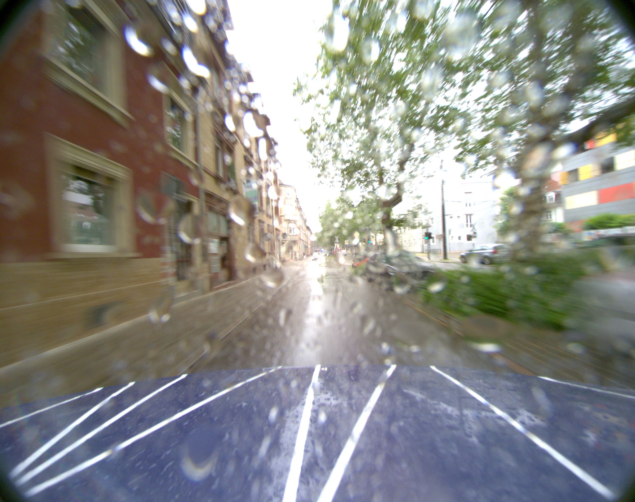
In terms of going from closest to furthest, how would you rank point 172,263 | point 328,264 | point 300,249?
1. point 172,263
2. point 328,264
3. point 300,249

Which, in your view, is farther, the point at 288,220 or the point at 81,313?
the point at 288,220

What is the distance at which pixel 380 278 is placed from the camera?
824 cm

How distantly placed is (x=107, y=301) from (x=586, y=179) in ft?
123

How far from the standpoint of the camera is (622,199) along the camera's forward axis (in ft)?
65.9

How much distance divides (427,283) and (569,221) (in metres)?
29.9

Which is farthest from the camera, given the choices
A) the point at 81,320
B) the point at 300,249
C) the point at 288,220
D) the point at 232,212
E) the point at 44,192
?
the point at 300,249

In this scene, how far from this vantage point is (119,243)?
493cm

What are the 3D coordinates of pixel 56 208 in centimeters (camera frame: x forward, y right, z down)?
(379, -445, -76)

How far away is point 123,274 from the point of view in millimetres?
4985

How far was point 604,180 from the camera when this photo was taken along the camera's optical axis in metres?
21.8

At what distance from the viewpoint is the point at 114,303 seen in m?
4.66

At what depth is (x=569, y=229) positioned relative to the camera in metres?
24.4

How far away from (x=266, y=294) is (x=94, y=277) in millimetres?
5572

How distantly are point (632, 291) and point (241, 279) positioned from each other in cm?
1236

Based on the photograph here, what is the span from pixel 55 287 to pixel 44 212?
1.23 metres

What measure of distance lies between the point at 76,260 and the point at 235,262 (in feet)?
23.5

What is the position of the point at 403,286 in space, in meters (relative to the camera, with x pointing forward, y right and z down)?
(7.41, 2.81, 1.10)

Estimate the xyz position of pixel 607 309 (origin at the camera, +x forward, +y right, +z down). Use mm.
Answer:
(3761, 4870, 942)

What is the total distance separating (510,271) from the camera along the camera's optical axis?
4.92m

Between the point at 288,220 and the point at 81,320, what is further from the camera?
the point at 288,220

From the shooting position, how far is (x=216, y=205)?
373 inches

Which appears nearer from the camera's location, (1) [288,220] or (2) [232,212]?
(2) [232,212]
